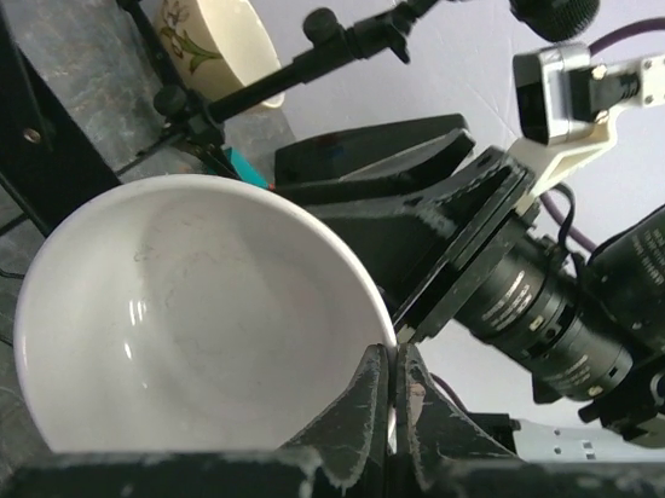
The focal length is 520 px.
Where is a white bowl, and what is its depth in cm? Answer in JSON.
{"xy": [201, 317], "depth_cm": 18.0}
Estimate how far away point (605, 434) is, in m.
0.443
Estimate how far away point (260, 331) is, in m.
0.180
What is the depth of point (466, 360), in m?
0.746
